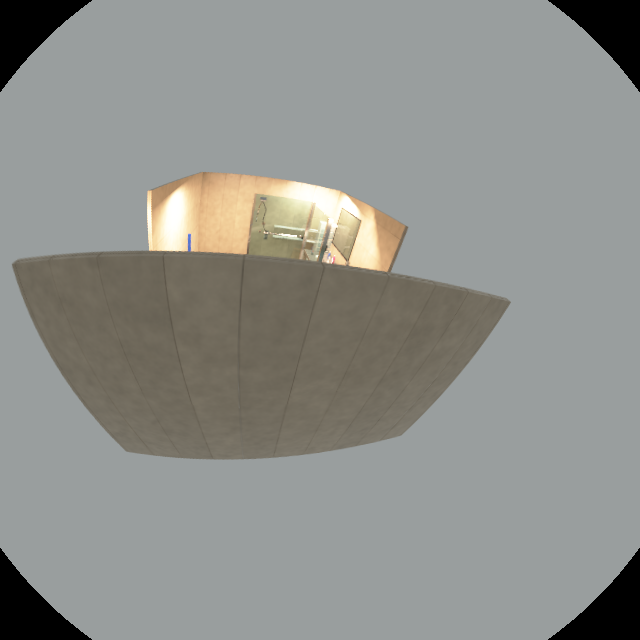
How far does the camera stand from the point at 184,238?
4.27 meters

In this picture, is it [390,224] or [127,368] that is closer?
[127,368]

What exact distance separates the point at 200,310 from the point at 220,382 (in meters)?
0.63

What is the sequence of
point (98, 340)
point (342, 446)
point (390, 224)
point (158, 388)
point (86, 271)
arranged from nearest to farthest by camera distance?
point (86, 271) → point (98, 340) → point (158, 388) → point (342, 446) → point (390, 224)

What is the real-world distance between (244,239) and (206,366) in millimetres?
5514

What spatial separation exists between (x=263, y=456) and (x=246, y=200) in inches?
225.94

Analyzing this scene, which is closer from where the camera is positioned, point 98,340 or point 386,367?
point 98,340

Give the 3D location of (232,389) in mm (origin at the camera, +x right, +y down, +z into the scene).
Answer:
(-643, 511, 1608)

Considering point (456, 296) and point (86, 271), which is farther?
point (456, 296)

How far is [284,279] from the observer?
3.811 ft

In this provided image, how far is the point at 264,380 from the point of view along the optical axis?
1.62 m

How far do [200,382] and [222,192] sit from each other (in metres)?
5.45

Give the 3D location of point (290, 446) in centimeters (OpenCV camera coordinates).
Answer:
(-35.3, 151.2, 253.8)

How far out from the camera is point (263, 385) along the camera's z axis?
1656 millimetres

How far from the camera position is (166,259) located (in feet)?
3.02

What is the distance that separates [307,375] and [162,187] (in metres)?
3.23

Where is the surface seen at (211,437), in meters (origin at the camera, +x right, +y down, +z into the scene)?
(-1.106, 1.198, 2.034)

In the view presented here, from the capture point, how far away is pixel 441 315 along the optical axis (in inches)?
65.30

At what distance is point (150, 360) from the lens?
125.4cm

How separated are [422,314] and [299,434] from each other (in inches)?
69.71

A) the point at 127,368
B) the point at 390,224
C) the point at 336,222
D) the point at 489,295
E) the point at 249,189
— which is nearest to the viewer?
the point at 127,368

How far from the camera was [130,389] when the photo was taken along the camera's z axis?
136.7 cm

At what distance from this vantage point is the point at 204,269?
1.01m
